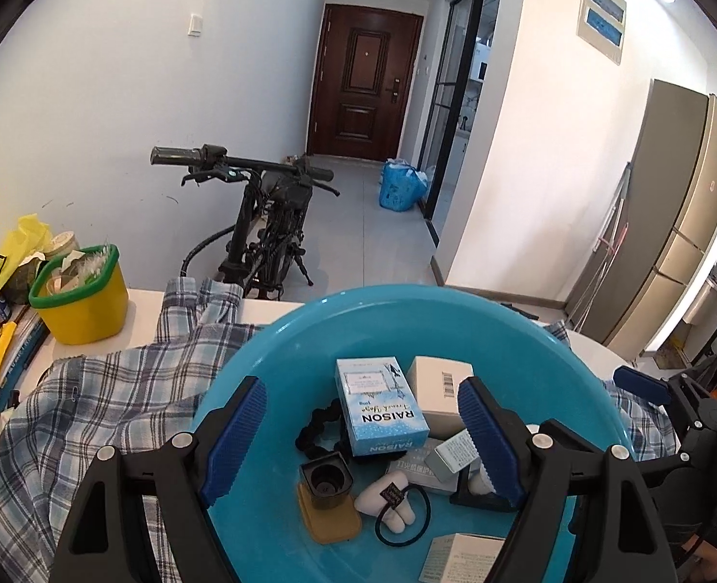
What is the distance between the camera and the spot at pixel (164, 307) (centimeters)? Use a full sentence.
The range from the camera to the spot at pixel (164, 307) is 30.6 cm.
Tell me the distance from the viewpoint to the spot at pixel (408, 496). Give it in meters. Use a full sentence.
From where the picture was taken, the spot at pixel (408, 496) is about 0.199 m away.
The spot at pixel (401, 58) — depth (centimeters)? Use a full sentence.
The depth of the spot at pixel (401, 58) is 281.2 cm.
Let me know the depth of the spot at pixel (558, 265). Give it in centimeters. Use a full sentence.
From the viewpoint of this photo, the spot at pixel (558, 265) is 153.6 cm away.
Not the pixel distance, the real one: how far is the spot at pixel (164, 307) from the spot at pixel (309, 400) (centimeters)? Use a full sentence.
The Euclidean distance from the spot at pixel (164, 307) to the spot at pixel (309, 400) measures 22.0 cm.
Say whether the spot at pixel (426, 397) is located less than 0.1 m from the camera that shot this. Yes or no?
no
